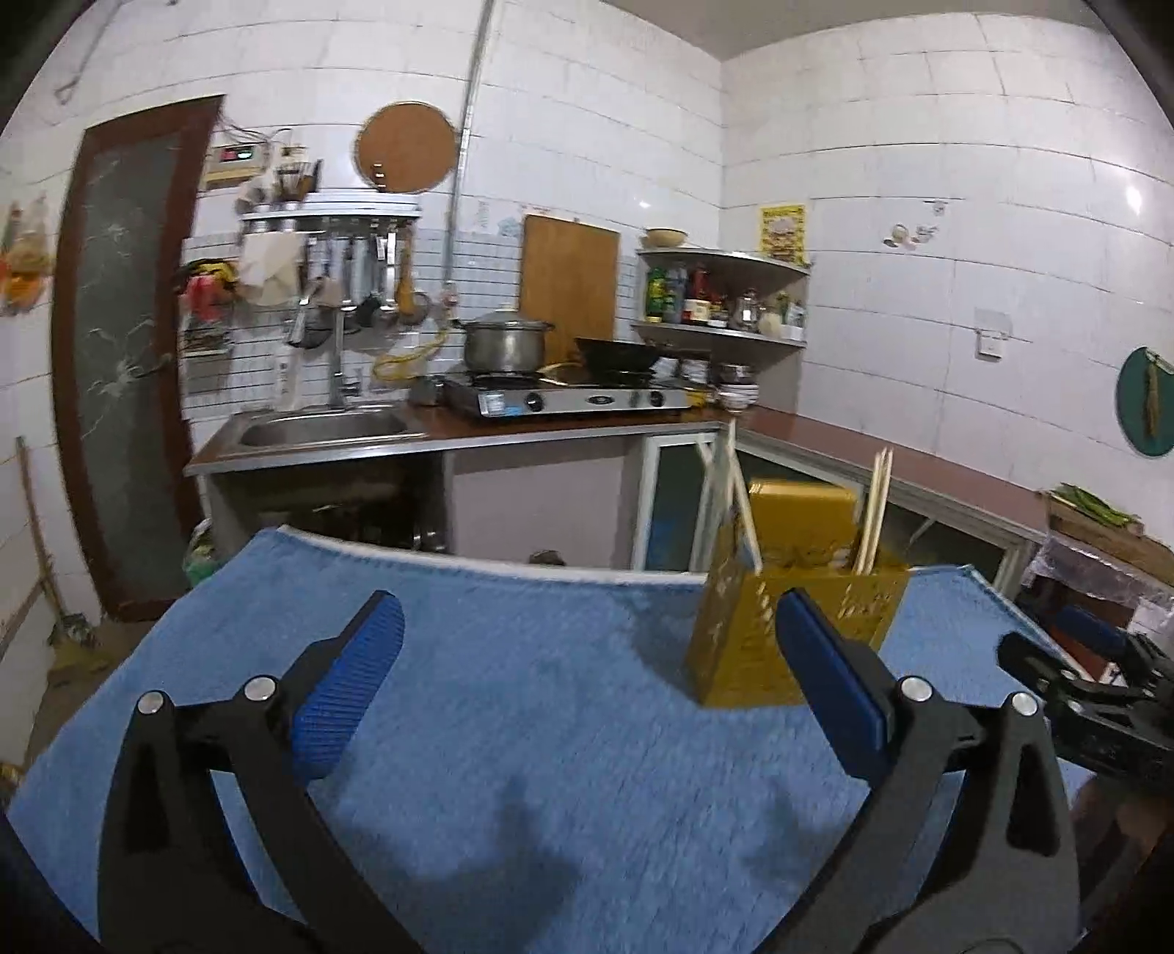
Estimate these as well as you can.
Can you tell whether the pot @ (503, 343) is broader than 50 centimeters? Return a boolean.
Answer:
false
